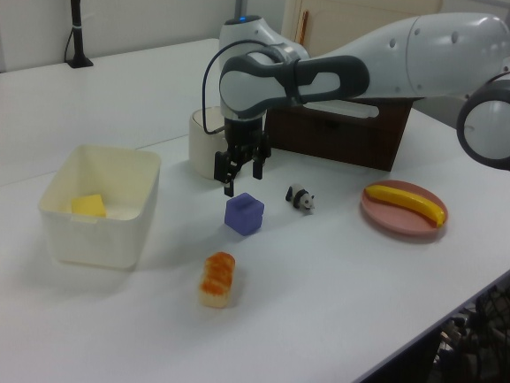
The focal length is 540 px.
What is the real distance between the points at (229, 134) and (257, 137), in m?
0.055
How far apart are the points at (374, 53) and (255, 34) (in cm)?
25.2
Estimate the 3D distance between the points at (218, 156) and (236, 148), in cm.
3.9
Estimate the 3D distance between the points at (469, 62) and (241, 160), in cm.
49.1
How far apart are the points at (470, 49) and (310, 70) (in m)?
0.210
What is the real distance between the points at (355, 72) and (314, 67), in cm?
6.1
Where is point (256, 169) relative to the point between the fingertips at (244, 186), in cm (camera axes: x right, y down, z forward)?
2.7, -3.5, 1.8
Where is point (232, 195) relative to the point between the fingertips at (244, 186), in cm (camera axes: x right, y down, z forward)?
-2.6, 1.7, -3.9
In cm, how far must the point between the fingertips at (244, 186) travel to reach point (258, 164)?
5.4
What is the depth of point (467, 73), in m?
0.673
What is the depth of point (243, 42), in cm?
92.9
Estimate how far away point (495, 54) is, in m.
0.656
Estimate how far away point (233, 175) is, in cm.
106.3
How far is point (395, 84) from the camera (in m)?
0.738
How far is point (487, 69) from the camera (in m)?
0.662
